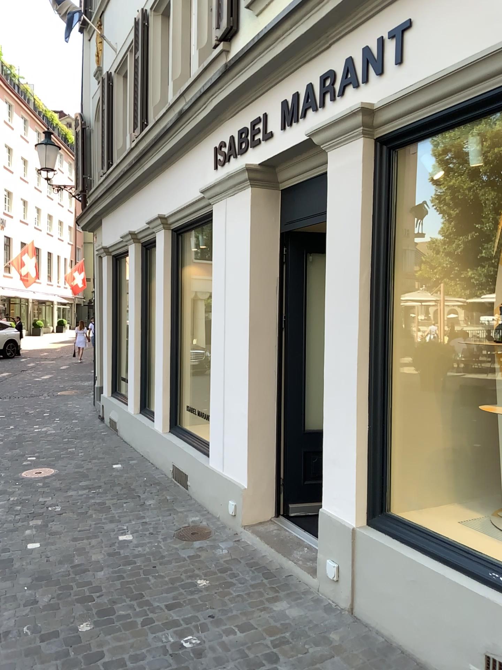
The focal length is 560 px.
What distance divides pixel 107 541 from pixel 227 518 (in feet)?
2.97

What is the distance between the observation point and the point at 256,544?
3828mm

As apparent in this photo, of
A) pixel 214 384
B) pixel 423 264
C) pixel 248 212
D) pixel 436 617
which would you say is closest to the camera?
pixel 436 617

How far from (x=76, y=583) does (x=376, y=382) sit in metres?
2.15

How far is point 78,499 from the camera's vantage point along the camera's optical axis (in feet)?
15.8

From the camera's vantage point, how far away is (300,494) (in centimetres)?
422

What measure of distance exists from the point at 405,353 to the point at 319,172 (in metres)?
1.41

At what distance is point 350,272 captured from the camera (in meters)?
3.03

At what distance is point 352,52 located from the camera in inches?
117

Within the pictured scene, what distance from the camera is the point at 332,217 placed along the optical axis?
307 cm

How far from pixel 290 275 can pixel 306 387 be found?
85 centimetres

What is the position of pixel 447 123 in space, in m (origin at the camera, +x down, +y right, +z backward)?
(-0.96, 0.90, -2.56)

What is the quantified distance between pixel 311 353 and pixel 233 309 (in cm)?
70

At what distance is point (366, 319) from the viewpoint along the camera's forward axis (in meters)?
2.96

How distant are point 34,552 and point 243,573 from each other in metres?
1.46

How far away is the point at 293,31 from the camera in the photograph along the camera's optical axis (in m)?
3.19

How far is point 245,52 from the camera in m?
3.63

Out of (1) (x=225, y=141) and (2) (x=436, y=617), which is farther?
(1) (x=225, y=141)

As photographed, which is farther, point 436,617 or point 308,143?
point 308,143

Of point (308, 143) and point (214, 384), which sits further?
point (214, 384)

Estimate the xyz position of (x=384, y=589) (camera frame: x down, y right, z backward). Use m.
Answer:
(1.27, 0.66, -2.77)

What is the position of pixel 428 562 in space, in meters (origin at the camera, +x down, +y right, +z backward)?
(1.04, 0.80, -2.52)

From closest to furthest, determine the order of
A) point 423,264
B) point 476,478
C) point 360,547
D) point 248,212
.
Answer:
1. point 360,547
2. point 423,264
3. point 476,478
4. point 248,212
